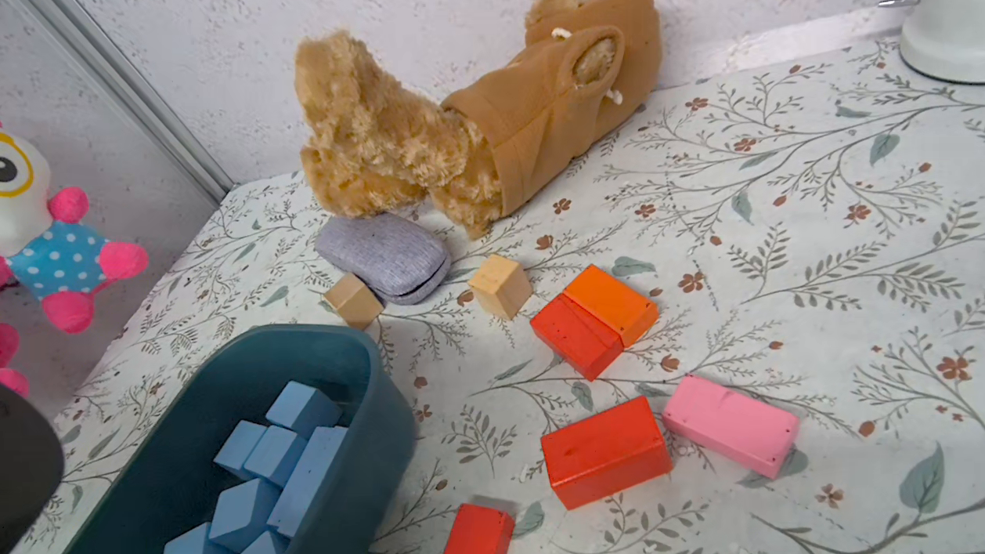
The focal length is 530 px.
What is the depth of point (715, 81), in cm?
46.5
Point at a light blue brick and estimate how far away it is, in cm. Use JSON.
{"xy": [247, 503], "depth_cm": 31.9}
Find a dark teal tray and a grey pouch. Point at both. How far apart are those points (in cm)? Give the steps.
Dark teal tray: at (159, 500), depth ≈ 33.9 cm
Grey pouch: at (378, 248), depth ≈ 42.2 cm
Gap across the image ≈ 20.2 cm
Depth gap = 42.2 − 33.9 = 8.3 cm
Distance = √(gap across the image² + depth gap²) = √(20.2² + 8.3²) = 21.8 cm
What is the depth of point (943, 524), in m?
0.22
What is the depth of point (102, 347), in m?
0.59
